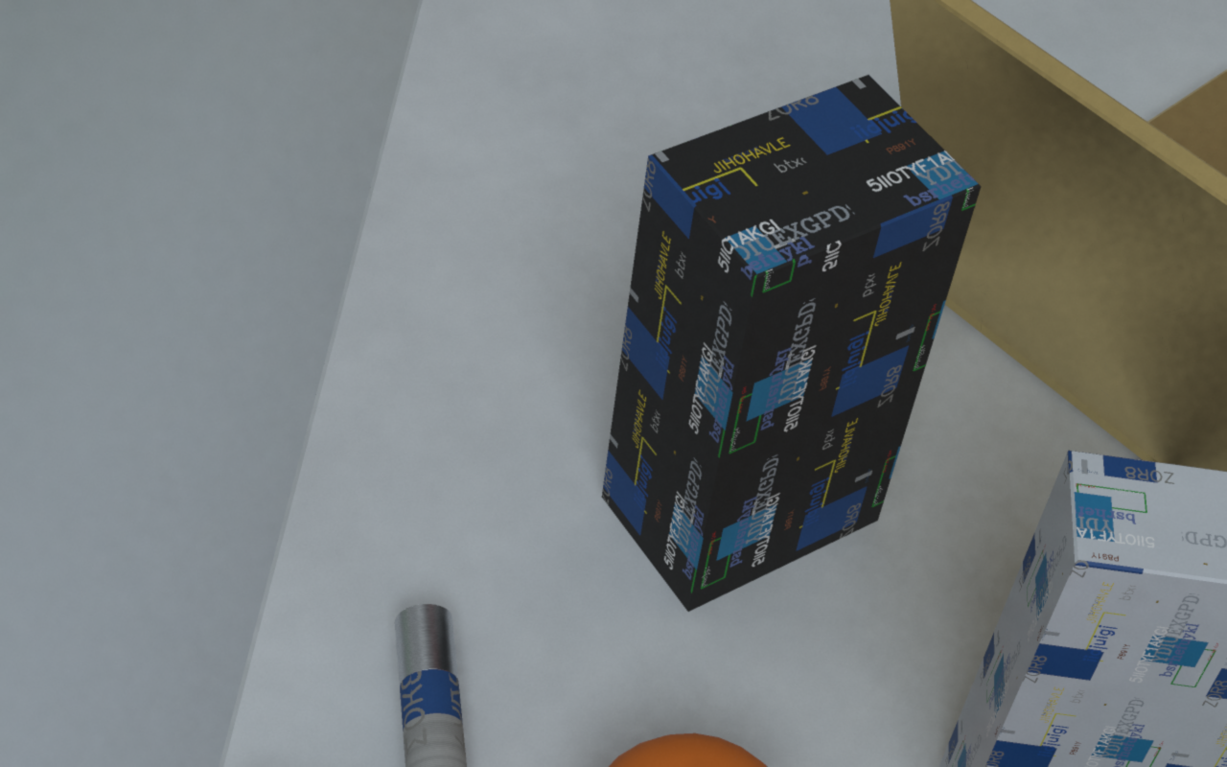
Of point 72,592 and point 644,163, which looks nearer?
point 644,163

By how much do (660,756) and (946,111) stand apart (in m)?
0.258

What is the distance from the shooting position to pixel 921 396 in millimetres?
843

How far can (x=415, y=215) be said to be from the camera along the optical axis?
886 mm

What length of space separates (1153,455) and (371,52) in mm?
1200

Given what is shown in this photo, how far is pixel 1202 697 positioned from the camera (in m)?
0.606

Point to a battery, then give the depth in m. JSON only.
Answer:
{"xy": [429, 687], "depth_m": 0.706}

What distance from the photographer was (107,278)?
1669mm

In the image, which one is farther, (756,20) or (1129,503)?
(756,20)

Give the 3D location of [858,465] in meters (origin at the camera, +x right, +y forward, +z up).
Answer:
(0.091, 0.754, -0.030)

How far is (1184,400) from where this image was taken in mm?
757

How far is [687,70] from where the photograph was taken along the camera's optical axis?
0.966 m

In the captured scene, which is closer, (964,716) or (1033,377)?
(964,716)

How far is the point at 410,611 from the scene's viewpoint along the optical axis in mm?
727

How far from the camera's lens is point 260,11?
1907 mm

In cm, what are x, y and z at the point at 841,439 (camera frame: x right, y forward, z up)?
(8.2, 73.1, -2.0)

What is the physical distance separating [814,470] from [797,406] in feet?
0.157

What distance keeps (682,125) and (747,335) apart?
0.313 metres
